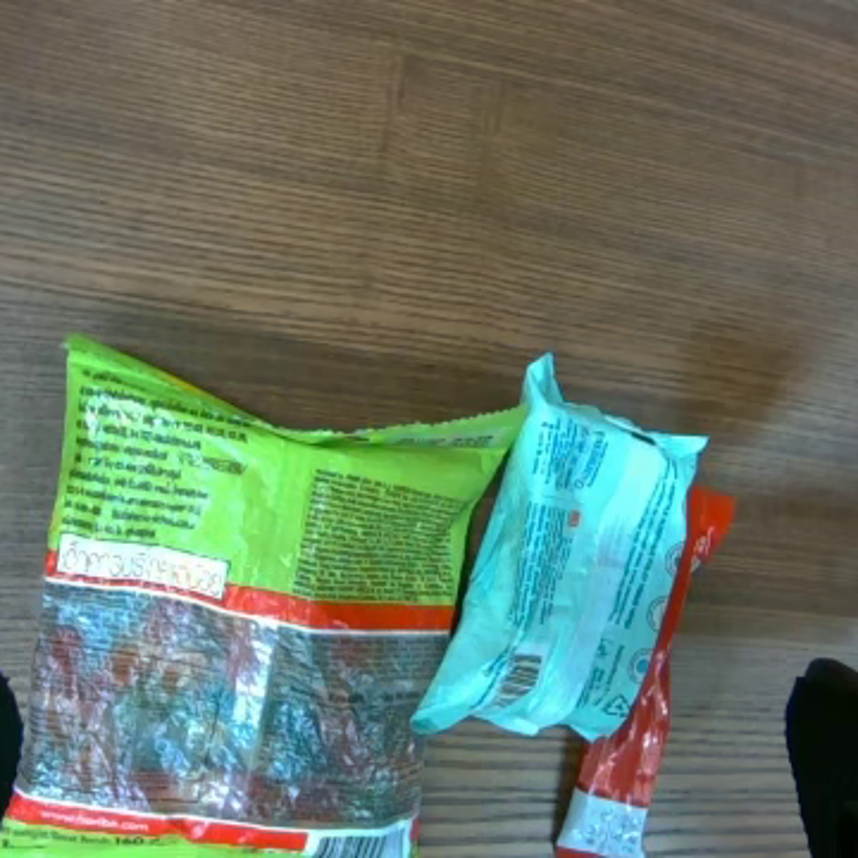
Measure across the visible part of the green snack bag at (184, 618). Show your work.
Actual size: about 12.3 cm
Opposite edges: (43, 598), (442, 655)
Size in the image = sqrt((442 - 43)^2 + (655 - 598)^2) = 403 px
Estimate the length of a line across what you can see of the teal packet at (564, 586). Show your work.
Actual size: about 11.0 cm
Opposite edges: (517, 730), (620, 418)
Size in the image = sqrt((620 - 517)^2 + (730 - 418)^2) = 329 px
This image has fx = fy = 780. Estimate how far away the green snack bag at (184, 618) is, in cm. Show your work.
Distance = focal length * actual size / size in the image = 780 * 12.3 / 403 = 23.8 cm
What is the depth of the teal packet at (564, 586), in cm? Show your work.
Distance = focal length * actual size / size in the image = 780 * 11.0 / 329 = 26.1 cm
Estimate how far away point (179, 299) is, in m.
0.249
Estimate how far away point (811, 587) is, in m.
0.320
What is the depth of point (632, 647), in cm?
25.7
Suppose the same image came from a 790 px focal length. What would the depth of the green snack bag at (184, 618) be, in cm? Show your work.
Distance = focal length * actual size / size in the image = 790 * 12.3 / 403 = 24.1 cm
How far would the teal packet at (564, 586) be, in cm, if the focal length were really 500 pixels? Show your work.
Distance = focal length * actual size / size in the image = 500 * 11.0 / 329 = 16.7 cm
